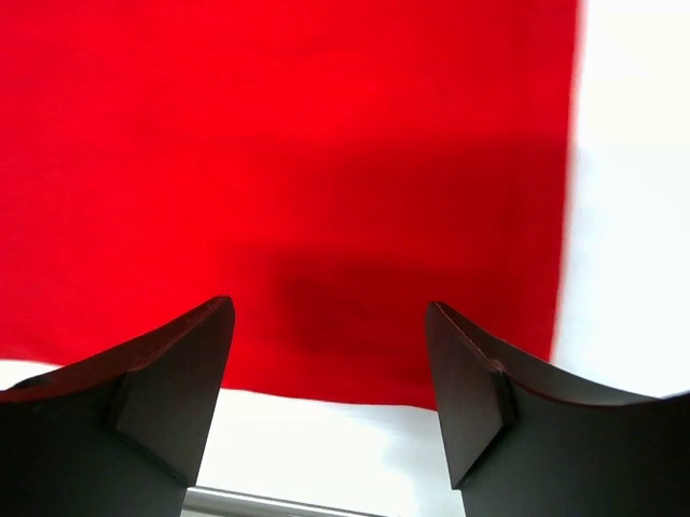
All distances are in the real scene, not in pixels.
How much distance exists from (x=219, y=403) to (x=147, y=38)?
0.171 meters

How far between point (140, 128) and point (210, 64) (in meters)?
0.040

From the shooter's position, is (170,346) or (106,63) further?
(106,63)

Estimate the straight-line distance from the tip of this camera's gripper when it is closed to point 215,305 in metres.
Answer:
0.038

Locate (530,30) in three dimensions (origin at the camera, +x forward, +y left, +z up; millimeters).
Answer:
(131, -58, 73)

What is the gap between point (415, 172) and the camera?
155mm

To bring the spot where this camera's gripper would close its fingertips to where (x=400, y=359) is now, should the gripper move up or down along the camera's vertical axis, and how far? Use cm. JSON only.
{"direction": "down", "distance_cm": 2.6}

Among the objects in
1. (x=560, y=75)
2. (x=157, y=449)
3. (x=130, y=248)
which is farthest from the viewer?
(x=130, y=248)

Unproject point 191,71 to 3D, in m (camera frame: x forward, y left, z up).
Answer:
(0.153, 0.056, 0.071)

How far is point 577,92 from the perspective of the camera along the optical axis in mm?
137

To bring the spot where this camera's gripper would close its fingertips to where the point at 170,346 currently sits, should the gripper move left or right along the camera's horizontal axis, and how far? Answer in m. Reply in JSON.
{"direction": "left", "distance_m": 0.035}

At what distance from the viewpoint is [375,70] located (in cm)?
14.3

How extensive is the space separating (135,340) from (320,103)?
0.326ft

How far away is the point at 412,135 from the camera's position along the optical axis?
0.150 meters

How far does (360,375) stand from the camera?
0.199 meters

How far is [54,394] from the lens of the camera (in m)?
0.065

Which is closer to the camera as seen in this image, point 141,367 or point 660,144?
point 141,367

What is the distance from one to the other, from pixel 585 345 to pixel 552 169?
0.252 feet

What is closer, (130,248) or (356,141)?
(356,141)

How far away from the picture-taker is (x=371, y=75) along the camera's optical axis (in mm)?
144

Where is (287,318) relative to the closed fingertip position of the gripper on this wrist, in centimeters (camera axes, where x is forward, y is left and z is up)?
(4.3, 2.0, -0.8)

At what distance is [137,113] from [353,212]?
0.092 meters

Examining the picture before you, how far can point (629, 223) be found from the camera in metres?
0.151

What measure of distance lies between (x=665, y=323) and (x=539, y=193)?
76mm

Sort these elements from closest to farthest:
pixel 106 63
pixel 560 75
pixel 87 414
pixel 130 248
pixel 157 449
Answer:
1. pixel 87 414
2. pixel 157 449
3. pixel 560 75
4. pixel 106 63
5. pixel 130 248

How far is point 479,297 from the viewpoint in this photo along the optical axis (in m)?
0.172

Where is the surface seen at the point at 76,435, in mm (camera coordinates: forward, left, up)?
(64, 41, -26)
